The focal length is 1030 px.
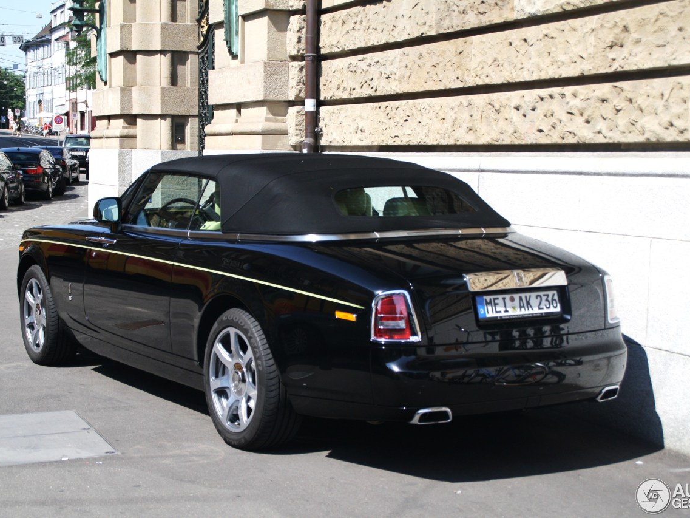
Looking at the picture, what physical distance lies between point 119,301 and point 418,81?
3539 millimetres

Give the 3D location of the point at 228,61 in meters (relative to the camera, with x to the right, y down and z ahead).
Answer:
(-1.37, -2.32, 12.06)

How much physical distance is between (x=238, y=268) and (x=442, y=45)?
3757mm

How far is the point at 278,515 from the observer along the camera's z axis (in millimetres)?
4392

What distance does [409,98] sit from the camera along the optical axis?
29.3ft

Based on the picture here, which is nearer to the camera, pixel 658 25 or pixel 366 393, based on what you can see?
pixel 366 393

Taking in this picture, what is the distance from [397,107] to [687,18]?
3.42 meters

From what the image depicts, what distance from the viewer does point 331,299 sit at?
4.75 m

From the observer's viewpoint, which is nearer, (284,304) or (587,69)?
(284,304)

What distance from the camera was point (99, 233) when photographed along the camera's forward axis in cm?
686

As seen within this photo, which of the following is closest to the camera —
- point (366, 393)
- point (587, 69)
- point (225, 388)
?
point (366, 393)

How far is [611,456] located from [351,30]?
5.48 metres

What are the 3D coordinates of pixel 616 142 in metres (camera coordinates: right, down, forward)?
(1.71, -0.73, 6.51)

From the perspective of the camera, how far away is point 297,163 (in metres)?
6.00

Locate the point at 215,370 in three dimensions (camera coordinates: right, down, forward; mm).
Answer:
(-698, 600, 5530)

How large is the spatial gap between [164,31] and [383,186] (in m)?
10.8

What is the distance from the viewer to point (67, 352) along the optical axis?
24.4 ft

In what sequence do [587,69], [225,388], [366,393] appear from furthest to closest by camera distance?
[587,69] → [225,388] → [366,393]

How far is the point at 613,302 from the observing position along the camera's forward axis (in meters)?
5.21

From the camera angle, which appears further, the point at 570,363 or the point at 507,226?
the point at 507,226

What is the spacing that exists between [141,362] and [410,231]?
6.43 feet

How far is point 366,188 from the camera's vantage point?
5724 mm

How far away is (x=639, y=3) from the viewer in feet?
20.8
